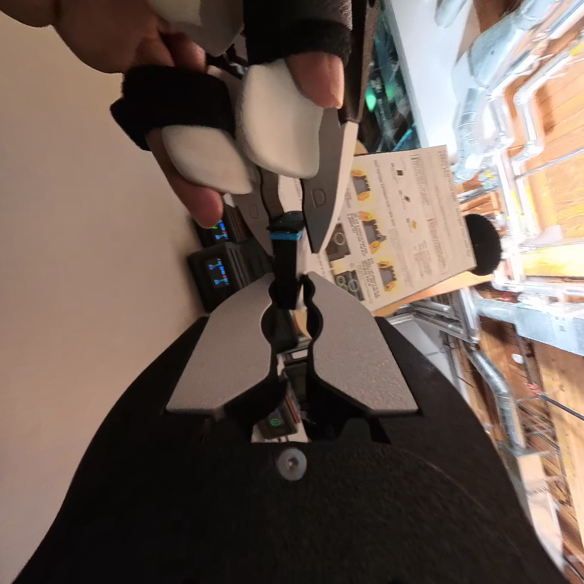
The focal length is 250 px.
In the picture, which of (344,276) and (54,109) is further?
(344,276)

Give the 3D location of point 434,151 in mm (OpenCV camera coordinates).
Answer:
(310, -307, 534)

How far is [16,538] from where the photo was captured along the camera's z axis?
89 mm

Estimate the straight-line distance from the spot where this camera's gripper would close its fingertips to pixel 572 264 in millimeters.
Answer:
2963

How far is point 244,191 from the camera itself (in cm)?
10.6

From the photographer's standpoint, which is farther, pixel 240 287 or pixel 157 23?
pixel 240 287

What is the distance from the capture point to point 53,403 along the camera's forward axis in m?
0.112

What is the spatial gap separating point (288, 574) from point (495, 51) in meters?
3.324

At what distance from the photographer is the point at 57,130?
159 mm

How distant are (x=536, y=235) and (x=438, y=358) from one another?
294.8cm

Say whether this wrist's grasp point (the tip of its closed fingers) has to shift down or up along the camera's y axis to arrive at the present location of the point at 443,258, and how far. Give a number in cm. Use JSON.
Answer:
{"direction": "up", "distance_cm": 6.4}

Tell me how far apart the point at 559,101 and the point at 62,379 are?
149.71 inches

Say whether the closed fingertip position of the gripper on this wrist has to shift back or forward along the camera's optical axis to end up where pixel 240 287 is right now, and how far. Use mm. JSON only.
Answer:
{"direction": "forward", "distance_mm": 134}

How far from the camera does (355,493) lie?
0.045m

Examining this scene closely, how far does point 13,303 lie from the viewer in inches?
4.26

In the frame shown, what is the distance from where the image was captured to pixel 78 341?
13.1cm

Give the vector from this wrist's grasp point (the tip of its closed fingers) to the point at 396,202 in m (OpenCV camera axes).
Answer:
(0.207, -0.168, 0.341)

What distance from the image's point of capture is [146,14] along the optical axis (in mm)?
75

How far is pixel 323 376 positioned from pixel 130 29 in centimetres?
12.3

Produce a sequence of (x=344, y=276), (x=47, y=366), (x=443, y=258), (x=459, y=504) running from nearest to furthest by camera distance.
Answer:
(x=459, y=504) → (x=47, y=366) → (x=344, y=276) → (x=443, y=258)

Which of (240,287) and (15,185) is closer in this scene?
(15,185)

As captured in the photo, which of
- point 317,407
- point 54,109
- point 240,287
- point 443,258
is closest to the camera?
point 317,407

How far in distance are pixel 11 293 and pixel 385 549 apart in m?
0.161

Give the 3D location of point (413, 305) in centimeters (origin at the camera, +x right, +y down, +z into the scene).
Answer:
(215.5, 24.5, 433.5)

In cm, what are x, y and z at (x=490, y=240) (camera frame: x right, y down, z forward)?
(119.7, -30.9, 147.7)

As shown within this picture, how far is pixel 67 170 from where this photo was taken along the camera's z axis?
157mm
